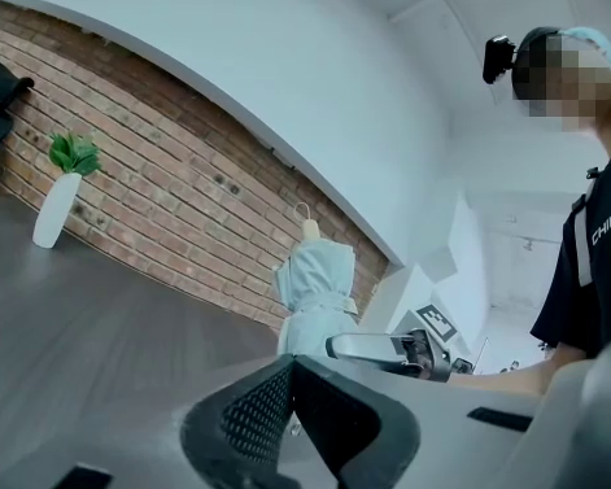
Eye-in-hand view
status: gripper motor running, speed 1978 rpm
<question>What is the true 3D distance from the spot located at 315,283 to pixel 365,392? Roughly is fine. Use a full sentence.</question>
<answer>The actual distance between the spot located at 315,283 and pixel 365,392 is close to 16cm.</answer>
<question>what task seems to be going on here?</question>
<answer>handling a pale garment on a hanger</answer>
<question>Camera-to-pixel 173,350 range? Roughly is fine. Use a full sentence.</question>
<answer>Seen from the camera, pixel 173,350 lies at a depth of 32cm.</answer>
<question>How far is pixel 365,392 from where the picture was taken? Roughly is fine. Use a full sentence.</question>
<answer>Pixel 365,392 appears at a camera distance of 6cm.</answer>
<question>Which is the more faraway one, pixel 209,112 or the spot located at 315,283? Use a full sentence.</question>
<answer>Between pixel 209,112 and the spot located at 315,283, the more distant from the lens is pixel 209,112.</answer>
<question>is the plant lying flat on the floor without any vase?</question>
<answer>no, the green plant is standing in a white vase.</answer>
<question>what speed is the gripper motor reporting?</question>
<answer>the gripper motor is reporting 1978 rpm.</answer>
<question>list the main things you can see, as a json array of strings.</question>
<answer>["brick wall", "white vase", "green plant", "pale garment", "hanger", "person in a dark shirt", "black gripper", "black and white square marker"]</answer>
